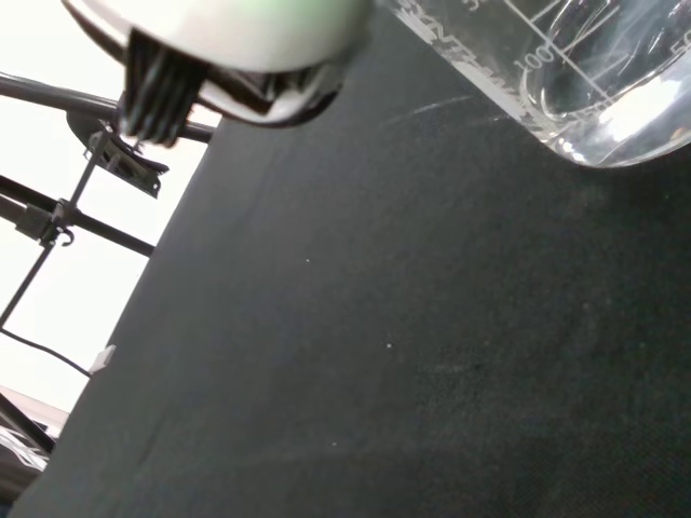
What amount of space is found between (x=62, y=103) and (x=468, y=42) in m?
0.638

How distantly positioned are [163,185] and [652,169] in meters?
3.595

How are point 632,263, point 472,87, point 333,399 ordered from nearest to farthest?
1. point 632,263
2. point 333,399
3. point 472,87

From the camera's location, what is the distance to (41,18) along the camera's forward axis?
129.76 inches

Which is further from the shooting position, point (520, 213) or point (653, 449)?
point (520, 213)

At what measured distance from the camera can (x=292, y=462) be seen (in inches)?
8.02

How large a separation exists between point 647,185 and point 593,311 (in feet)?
0.100

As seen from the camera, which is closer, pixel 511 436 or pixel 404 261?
pixel 511 436

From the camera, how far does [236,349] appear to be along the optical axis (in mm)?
294

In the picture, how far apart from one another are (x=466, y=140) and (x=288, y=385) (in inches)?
4.11

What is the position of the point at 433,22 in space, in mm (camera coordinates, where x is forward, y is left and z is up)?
(133, -17, 48)

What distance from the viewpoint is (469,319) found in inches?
6.62

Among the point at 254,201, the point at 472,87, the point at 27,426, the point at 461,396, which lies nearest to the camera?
the point at 461,396

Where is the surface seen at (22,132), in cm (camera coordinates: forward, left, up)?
(255.2, 124.9, 49.1)

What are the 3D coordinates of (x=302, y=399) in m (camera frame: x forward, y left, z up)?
(0.219, 0.015, -0.046)

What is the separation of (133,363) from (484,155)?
312mm

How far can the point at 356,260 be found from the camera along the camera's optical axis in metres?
0.240

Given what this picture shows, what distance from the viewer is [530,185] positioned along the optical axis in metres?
0.176

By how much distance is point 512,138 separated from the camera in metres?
0.196

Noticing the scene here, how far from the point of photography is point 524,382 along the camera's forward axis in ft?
0.465

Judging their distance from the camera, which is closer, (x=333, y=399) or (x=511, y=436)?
(x=511, y=436)

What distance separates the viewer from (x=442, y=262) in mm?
192

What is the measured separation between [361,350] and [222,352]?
12.0 cm
